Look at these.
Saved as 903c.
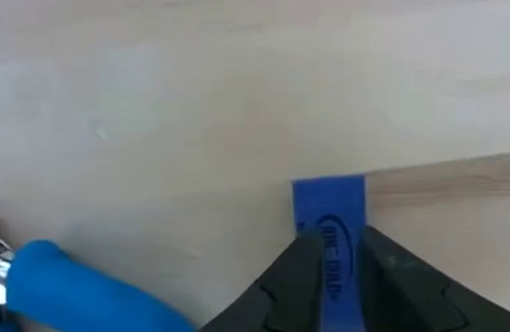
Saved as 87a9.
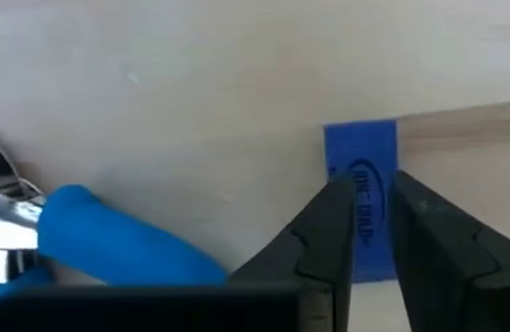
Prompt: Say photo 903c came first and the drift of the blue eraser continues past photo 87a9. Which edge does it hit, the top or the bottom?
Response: the top

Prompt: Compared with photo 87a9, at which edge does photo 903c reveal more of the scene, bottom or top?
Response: top

